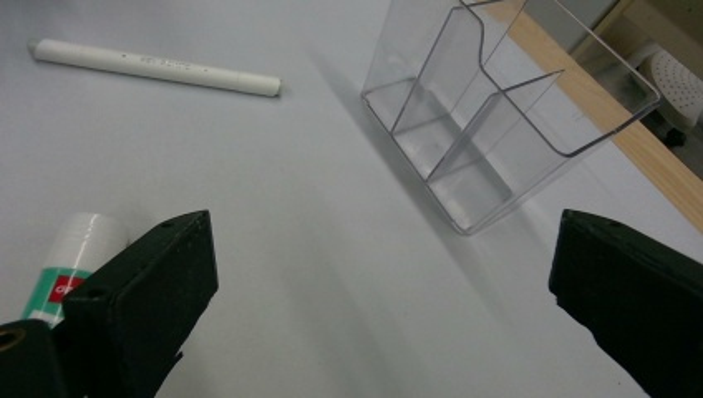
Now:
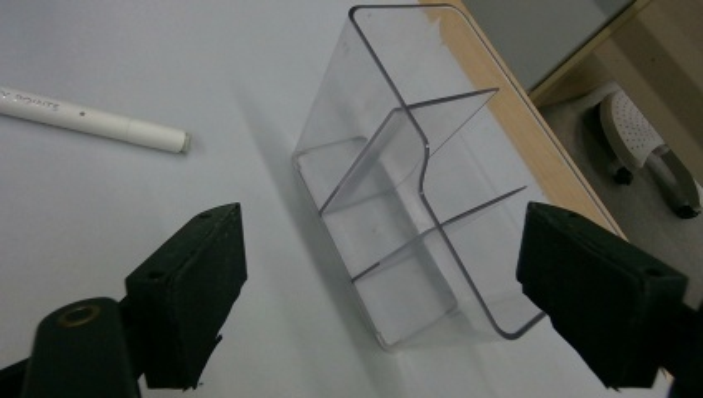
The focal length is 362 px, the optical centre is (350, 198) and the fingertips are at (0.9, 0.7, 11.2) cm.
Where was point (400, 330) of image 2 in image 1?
[471, 218]
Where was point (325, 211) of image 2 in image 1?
[395, 132]
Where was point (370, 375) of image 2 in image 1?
[452, 254]
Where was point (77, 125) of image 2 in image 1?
[201, 80]
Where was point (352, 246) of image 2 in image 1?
[421, 157]
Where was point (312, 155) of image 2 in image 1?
[377, 92]
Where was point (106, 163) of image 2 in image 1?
[224, 107]
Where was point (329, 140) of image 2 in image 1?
[388, 81]
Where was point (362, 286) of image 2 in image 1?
[434, 186]
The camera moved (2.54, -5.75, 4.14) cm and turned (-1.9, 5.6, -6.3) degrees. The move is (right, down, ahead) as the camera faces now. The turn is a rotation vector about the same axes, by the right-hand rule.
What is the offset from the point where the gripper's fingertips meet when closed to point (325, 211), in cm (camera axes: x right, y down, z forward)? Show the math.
In image 1: (395, 132)
Lens distortion: small
Corrected for the turn = (395, 132) rotated by (1.9, -5.6, 6.3) degrees = (367, 124)
Parallax in y = 124 − 211 = -87 px
Pixels from centre = 124 − 198 = -74 px
Depth = (focal length × move down − pixels from centre × move ahead) / parallax = (362 × (-5.75) − (-74) × 4.14) / (-87) = (-2081.5 − (-306.36)) / (-87) = -1775.14 / (-87) = 20.4 cm
Right of the camera = (x − centre x) × depth / focal length = (325 − 350) × 20.4 / 362 = -1.4 cm
Down from the camera = (y − centre y) × depth / focal length = (211 − 198) × 20.4 / 362 = 0.7 cm
Offset = (right, down, depth) − fingertips = (-1.4, 0.7, 20.4) − (0.9, 0.7, 11.2) = (-2.3, 0.0, 9.2) cm
Is that point where the fingertips would close? no
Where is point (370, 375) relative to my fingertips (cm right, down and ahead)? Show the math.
In image 1: (452, 254)
Lens distortion: small
Corrected for the turn = (452, 254) rotated by (1.9, -5.6, 6.3) degrees = (409, 249)
Parallax in y = 249 − 375 = -126 px
Pixels from centre = 249 − 198 = 51 px
Depth = (focal length × move down − pixels from centre × move ahead) / parallax = (362 × (-5.75) − 51 × 4.14) / (-126) = (-2081.5 − 211.14) / (-126) = -2292.64 / (-126) = 18.2 cm
Right of the camera = (x − centre x) × depth / focal length = (370 − 350) × 18.2 / 362 = 1.0 cm
Down from the camera = (y − centre y) × depth / focal length = (375 − 198) × 18.2 / 362 = 8.9 cm
Offset = (right, down, depth) − fingertips = (1.0, 8.9, 18.2) − (0.9, 0.7, 11.2) = (0.1, 8.2, 7.0) cm
Is that point where the fingertips would close? no
